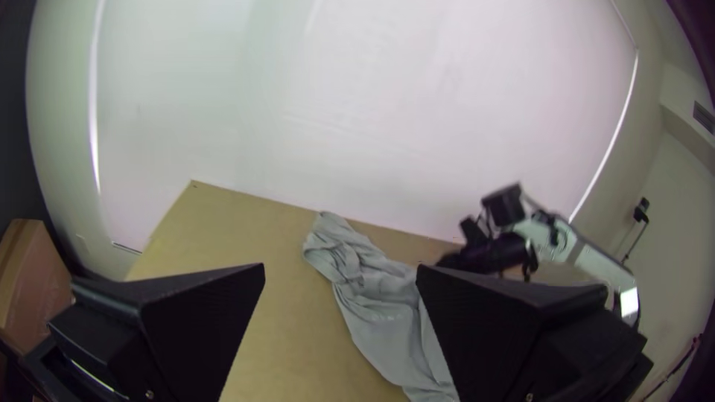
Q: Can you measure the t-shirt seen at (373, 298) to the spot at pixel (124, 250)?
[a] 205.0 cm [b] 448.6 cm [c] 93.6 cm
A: [c] 93.6 cm
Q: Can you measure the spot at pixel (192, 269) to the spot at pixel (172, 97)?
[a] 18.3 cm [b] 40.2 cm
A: [b] 40.2 cm
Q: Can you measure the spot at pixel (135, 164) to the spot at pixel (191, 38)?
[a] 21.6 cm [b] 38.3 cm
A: [b] 38.3 cm
